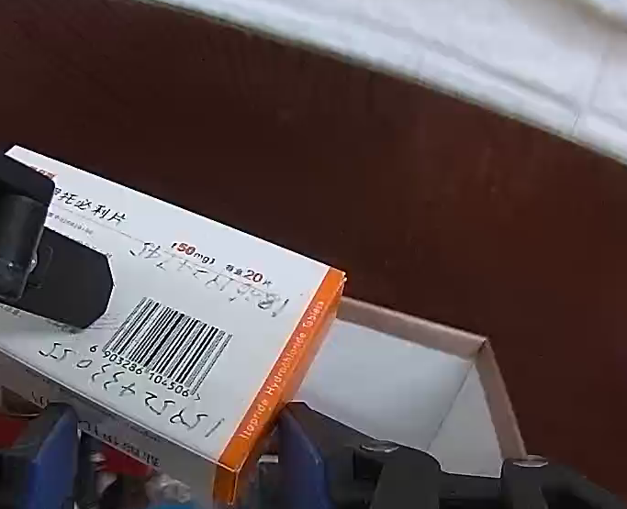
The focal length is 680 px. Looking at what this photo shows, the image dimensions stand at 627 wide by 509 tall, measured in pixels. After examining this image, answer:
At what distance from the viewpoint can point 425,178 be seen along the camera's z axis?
1.172 ft

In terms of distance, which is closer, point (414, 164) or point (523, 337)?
point (414, 164)

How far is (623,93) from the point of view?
0.364 m

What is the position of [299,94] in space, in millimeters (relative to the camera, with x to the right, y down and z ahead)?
(-6, -81, 341)

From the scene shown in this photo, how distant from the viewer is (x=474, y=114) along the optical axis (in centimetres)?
34.4

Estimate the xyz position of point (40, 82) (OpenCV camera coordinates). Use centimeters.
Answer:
(-14.2, -9.3, 33.5)

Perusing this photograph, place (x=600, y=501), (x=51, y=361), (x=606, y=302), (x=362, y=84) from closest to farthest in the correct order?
1. (x=600, y=501)
2. (x=51, y=361)
3. (x=362, y=84)
4. (x=606, y=302)

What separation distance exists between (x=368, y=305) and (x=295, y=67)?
0.134 meters

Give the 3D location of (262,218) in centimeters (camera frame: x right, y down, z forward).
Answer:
(-2.7, -1.9, 36.6)

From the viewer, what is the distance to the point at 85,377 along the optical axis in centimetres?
13.7

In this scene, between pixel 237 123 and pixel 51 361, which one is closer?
pixel 51 361

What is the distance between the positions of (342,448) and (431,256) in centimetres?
27.4

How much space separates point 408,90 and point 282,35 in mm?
69

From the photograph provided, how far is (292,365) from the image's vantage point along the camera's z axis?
144 millimetres

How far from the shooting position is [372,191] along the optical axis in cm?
36.0

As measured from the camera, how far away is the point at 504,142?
350 millimetres

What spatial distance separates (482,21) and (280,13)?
0.109m

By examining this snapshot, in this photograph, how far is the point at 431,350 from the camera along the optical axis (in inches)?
15.15

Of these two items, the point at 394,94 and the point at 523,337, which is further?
the point at 523,337

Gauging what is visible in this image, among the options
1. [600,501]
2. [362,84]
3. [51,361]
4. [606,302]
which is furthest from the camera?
[606,302]

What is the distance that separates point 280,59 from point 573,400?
0.899 ft

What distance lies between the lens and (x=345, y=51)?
33.8cm

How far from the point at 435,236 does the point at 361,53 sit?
0.105 m
